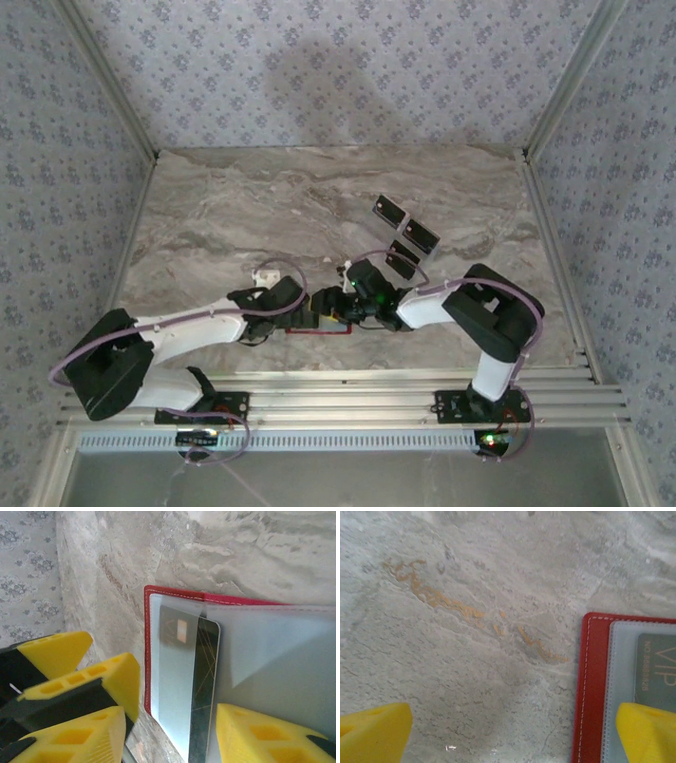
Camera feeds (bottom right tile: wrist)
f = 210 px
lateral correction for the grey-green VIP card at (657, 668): Right.
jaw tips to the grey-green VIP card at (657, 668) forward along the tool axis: 2.6 cm.
